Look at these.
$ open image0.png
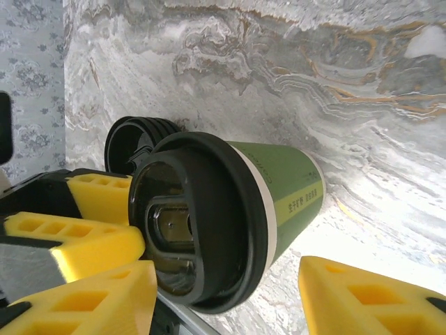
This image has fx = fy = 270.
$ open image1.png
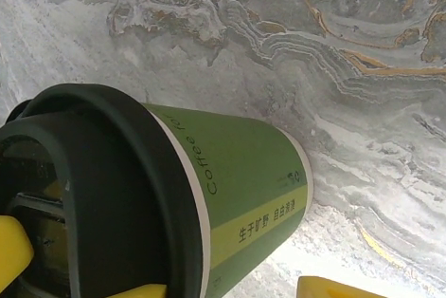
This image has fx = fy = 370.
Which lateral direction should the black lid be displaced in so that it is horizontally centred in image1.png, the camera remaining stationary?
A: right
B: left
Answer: A
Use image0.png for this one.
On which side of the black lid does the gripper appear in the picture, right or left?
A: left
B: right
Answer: B
